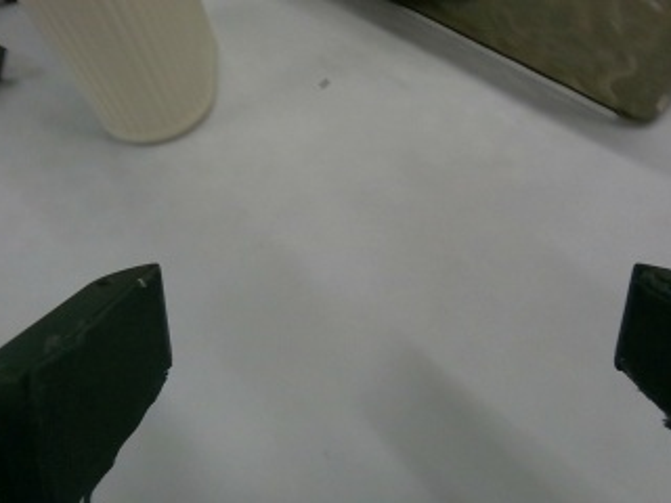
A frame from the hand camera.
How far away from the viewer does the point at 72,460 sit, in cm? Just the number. 6.2
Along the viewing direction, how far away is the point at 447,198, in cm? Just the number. 18.5
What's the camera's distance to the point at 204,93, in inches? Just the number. 8.6
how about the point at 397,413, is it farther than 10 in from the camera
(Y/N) N.
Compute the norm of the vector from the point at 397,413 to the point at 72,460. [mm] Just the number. 101
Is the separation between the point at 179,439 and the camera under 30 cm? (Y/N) Y.
